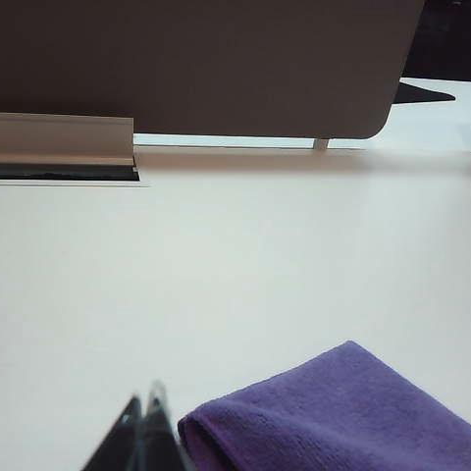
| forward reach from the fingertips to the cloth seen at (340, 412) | 4 inches |
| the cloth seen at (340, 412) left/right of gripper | right |
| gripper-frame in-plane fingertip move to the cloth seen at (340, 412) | right: 4 inches, down: 5 inches |
